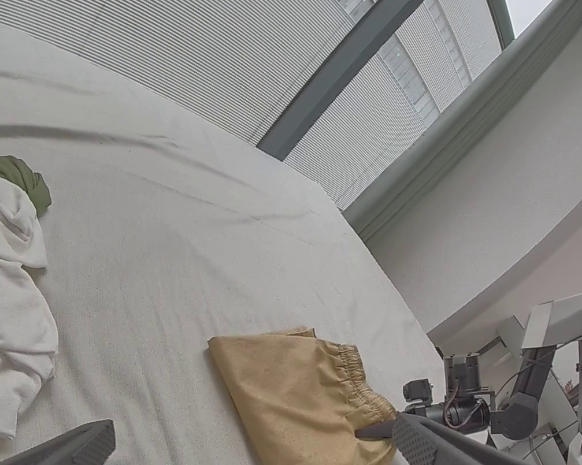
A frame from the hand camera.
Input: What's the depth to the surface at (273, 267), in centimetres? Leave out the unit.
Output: 60.7
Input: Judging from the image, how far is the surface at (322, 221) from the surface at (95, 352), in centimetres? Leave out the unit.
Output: 97.5
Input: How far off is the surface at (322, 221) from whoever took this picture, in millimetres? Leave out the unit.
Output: 1145
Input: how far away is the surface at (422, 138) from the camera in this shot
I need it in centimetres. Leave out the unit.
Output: 175.3
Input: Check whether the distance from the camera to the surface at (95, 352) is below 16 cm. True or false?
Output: false
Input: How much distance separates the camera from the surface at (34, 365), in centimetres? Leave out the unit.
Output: 16.5
